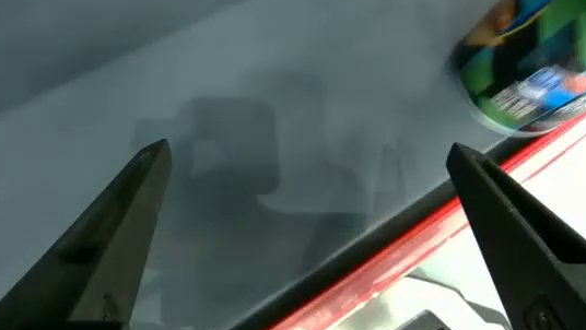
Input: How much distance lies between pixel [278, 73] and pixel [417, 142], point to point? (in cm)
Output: approx. 7.8 cm
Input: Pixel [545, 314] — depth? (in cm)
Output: approx. 7.8 cm
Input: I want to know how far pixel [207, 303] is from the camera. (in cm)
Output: approx. 14.6 cm
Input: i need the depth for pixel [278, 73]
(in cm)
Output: approx. 18.4 cm
